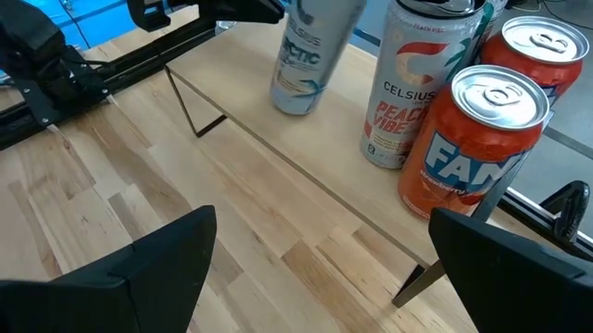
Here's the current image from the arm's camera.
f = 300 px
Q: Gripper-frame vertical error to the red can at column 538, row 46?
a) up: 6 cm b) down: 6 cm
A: a
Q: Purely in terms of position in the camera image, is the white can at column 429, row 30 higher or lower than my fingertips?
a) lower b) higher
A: b
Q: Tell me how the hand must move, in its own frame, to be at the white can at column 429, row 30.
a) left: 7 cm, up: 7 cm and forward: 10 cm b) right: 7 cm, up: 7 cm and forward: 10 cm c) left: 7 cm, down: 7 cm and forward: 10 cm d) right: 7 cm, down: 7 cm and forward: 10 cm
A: b
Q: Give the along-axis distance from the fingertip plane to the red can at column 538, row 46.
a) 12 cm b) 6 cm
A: a
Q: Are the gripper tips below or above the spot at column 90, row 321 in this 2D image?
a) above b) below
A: a
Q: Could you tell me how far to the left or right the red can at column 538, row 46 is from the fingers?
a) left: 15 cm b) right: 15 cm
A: b
